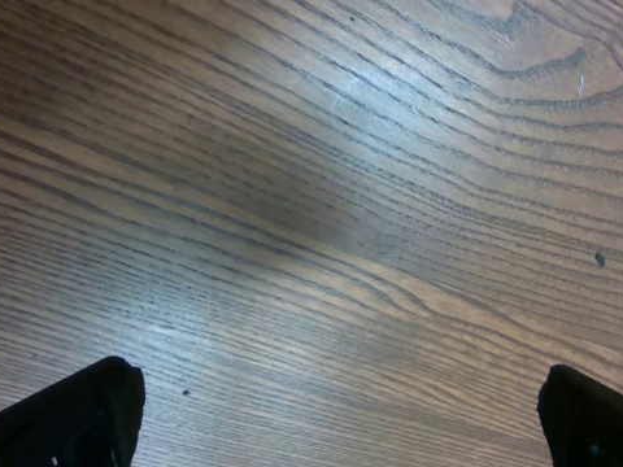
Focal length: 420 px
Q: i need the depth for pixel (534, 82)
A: 17.4 cm
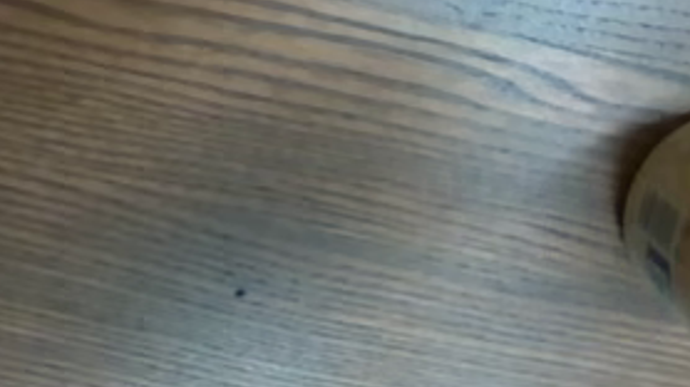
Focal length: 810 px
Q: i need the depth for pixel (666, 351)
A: 26.6 cm
